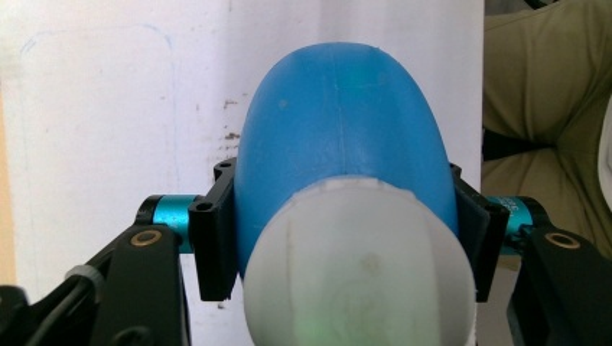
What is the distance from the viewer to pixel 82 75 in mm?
333

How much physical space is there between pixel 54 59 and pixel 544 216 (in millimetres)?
441

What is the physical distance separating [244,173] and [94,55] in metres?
0.341

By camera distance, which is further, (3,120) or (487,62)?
(487,62)

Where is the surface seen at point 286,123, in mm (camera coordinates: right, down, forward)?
(-5, -14, 85)

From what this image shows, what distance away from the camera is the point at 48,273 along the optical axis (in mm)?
357

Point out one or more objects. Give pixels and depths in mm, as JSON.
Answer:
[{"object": "blue bottle", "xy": [339, 123], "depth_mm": 82}]

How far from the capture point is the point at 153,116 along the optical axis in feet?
1.072

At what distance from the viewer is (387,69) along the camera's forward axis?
94 millimetres

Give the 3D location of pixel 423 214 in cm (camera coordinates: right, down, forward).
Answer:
(2.4, 0.8, 6.4)

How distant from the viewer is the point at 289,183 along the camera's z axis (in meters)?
0.079

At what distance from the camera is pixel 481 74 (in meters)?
0.285

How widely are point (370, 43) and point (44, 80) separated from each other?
0.350 m

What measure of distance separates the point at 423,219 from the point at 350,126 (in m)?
0.031

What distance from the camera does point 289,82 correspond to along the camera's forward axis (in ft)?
0.301

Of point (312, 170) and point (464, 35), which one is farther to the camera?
point (464, 35)

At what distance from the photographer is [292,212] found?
6.4 centimetres

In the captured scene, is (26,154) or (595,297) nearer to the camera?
(595,297)
